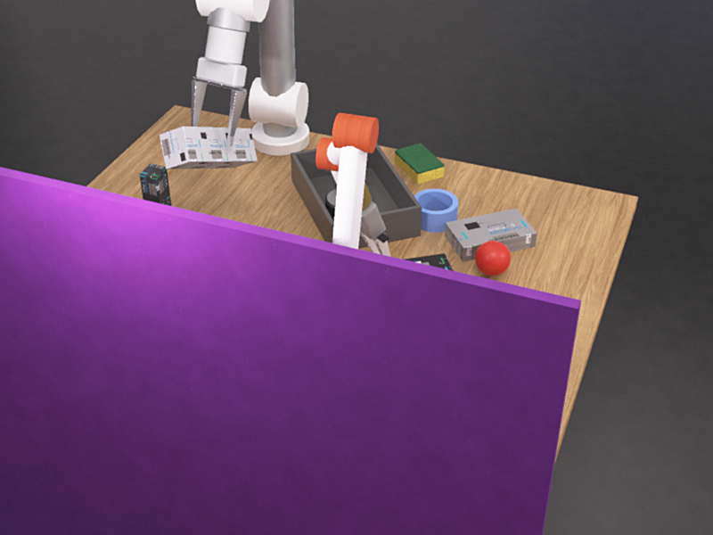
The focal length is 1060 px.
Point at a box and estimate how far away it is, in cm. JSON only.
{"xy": [207, 148], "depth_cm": 205.9}
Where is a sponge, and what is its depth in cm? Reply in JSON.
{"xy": [419, 163], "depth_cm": 243.9}
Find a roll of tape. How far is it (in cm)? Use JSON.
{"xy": [438, 203], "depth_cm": 233.8}
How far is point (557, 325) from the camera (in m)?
1.46
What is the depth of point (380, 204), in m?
2.36
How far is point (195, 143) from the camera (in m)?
2.03
